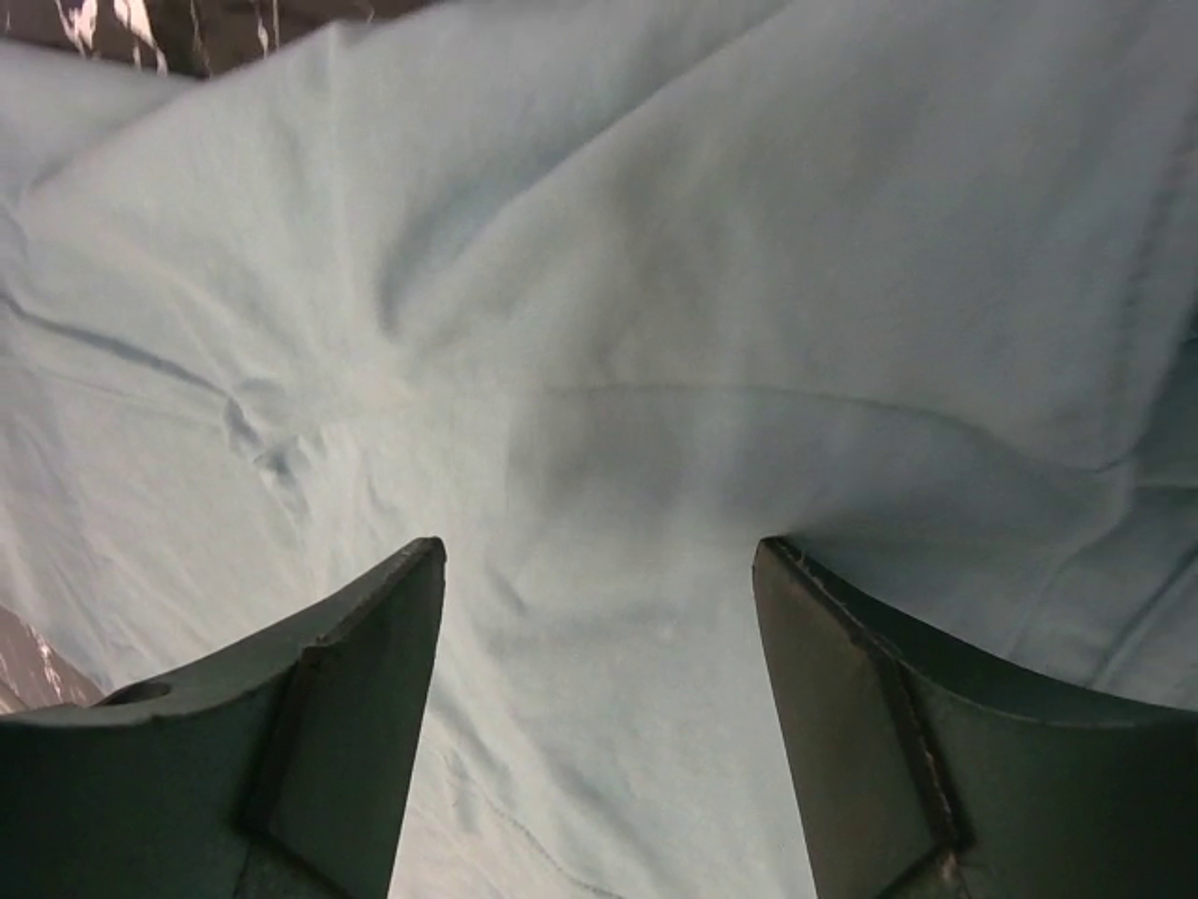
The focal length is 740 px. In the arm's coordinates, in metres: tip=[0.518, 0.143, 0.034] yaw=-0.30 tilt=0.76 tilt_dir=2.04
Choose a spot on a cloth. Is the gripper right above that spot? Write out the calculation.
Cloth: pixel (613, 291)
Spot straight below the gripper: (649, 516)
Offset right in the picture: about -0.009 m
Offset up in the picture: about 0.050 m
Picture right, in the arm's axes = (cos(yaw), sin(yaw)) = (cos(-0.30), sin(-0.30)) = (0.955, -0.296)
Picture up, in the arm's axes = (-sin(yaw), cos(yaw)) = (0.296, 0.955)
Move = offset right * picture right + offset up * picture up = -0.009 * (0.955, -0.296) + 0.050 * (0.296, 0.955) = (0.006, 0.050) m
Goal = tip + move = (0.518, 0.143) + (0.006, 0.050) = (0.524, 0.193) m
Length of the move = sqrt(0.006^2 + 0.050^2) = 0.050 m
Lined up (within 0.02 m)? 0.050 >= 0.02, so no
